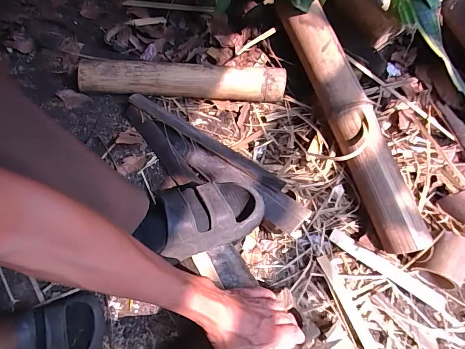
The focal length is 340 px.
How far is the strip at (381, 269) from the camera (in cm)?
59.2
